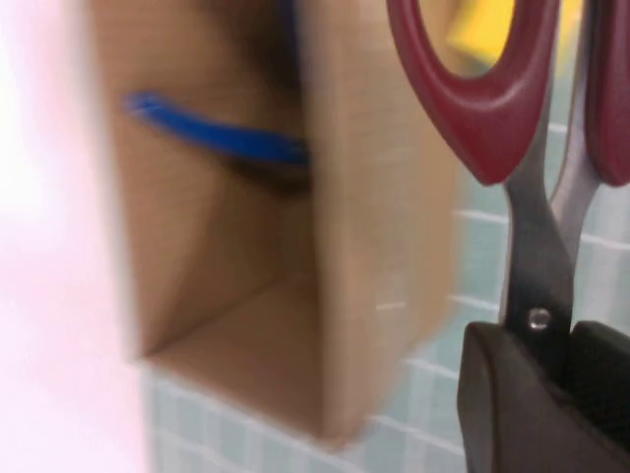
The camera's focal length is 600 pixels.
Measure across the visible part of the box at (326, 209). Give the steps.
True size ≈ 14.6 cm
Edges: (126, 233), (456, 194)
Size in pixels = √((456 − 126)² + (233 − 194)²) = 332 px
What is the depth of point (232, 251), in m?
0.30
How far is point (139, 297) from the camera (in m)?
0.26
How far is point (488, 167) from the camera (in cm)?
9.9
